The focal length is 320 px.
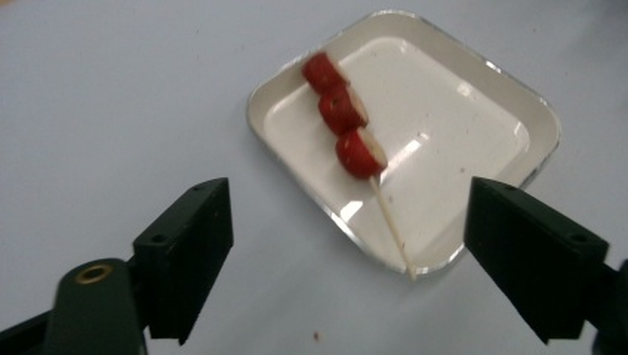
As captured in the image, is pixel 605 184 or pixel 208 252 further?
pixel 605 184

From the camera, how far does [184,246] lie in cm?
7.1

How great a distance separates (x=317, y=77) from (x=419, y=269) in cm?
12.5

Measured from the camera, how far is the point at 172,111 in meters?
0.215

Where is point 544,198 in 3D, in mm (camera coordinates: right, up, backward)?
(135, -13, -188)

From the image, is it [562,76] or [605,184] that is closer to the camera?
[605,184]

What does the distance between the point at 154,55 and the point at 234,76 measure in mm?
65

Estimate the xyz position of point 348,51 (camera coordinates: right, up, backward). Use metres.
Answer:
(0.025, 0.092, -0.232)

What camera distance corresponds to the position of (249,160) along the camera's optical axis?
198mm

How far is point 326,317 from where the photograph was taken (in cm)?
15.9

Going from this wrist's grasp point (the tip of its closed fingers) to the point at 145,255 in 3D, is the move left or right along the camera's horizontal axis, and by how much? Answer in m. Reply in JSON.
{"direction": "left", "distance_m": 0.044}

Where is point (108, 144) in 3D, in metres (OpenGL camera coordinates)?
(-0.131, 0.021, -0.203)

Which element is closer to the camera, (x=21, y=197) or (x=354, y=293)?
(x=354, y=293)

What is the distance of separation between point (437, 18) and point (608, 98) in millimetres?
133

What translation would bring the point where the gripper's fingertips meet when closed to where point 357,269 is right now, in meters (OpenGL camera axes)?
(0.013, -0.041, -0.056)

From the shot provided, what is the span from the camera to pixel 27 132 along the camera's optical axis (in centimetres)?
20.7

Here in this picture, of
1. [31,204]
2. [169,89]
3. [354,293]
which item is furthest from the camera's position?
[169,89]

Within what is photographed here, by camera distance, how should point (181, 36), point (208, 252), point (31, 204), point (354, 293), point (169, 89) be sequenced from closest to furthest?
point (208, 252), point (354, 293), point (31, 204), point (169, 89), point (181, 36)

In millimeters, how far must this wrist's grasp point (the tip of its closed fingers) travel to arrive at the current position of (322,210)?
71

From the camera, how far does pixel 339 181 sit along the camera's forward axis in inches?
7.46

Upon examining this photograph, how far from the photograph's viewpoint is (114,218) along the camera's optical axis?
181mm

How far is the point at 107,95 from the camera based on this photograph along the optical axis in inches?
8.70

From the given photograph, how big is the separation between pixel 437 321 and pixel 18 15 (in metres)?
0.373

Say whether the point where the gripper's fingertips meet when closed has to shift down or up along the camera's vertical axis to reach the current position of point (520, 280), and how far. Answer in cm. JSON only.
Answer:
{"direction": "down", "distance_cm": 1.7}

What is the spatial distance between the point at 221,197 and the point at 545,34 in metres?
0.288

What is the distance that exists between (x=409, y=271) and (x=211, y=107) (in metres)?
0.161

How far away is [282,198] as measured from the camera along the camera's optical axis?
0.187m
